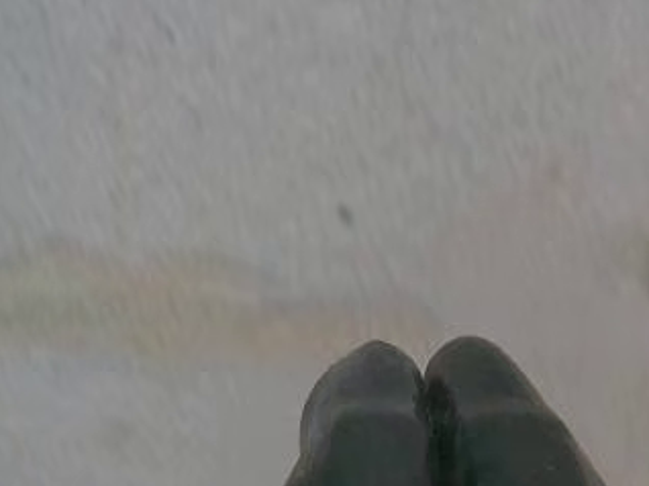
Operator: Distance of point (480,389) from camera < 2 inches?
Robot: no
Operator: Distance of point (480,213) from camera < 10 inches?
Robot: yes
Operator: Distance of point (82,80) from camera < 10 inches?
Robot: yes
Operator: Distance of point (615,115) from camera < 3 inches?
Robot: no
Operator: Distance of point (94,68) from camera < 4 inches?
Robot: no
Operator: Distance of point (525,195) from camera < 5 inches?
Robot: no
